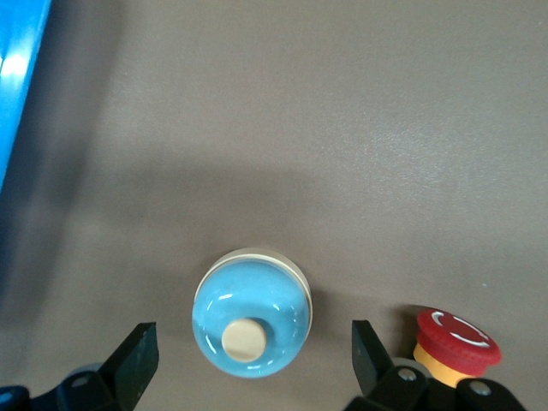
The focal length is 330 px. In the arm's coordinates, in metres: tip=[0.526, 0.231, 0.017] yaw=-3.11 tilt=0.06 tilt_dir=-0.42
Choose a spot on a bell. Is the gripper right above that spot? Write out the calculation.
Bell: at (252, 318)
Where the gripper would land: (254, 327)
Offset right in the image ≈ 0.000 m
Offset up in the image ≈ 0.012 m
Image right, in the arm's axes = (cos(yaw), sin(yaw)) = (cos(-3.11), sin(-3.11)) = (-1.000, -0.032)
Image up, in the arm's axes = (-sin(yaw), cos(yaw)) = (0.032, -1.000)
Move = offset right · image right + offset up · image up = 0.000 · (-1.000, -0.032) + 0.012 · (0.032, -1.000) = (0.000, -0.012) m
Target = tip + move = (0.526, 0.231) + (0.000, -0.012) = (0.526, 0.219) m
Length of the move = √(0.000² + (-0.012)²) = 0.012 m
Lined up (within 0.02 m)? 0.012 < 0.02, so yes
